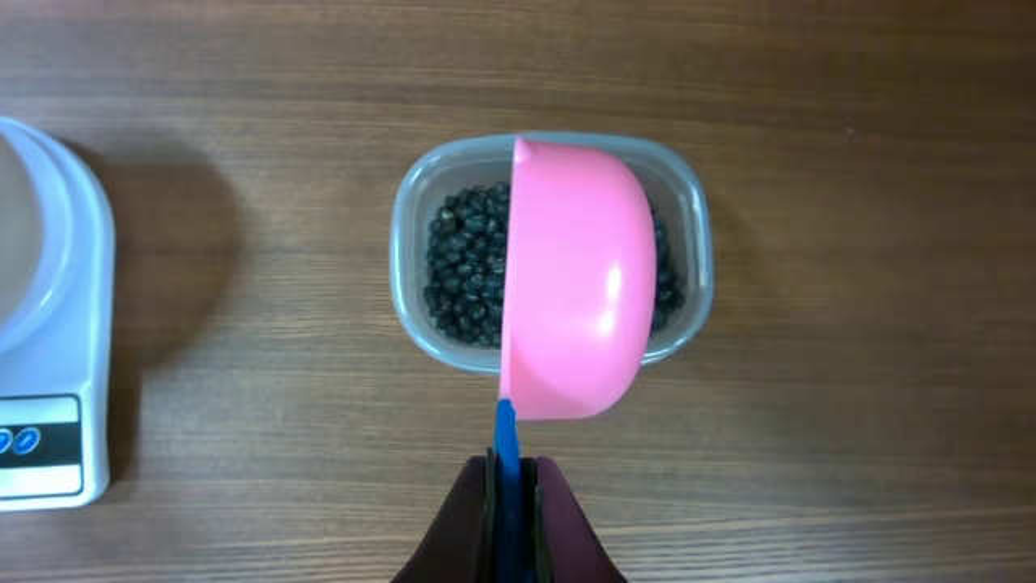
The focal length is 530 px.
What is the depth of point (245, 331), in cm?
31.7
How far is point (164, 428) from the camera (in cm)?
30.6
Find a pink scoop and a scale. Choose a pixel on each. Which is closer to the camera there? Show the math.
Pink scoop: pixel (580, 232), depth ≈ 10.7 cm
Scale: pixel (59, 237), depth ≈ 27.6 cm
Comparison: 10.7 < 27.6
Answer: pink scoop
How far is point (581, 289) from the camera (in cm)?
10.5
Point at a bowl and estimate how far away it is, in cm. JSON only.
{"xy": [470, 162], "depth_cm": 27.2}
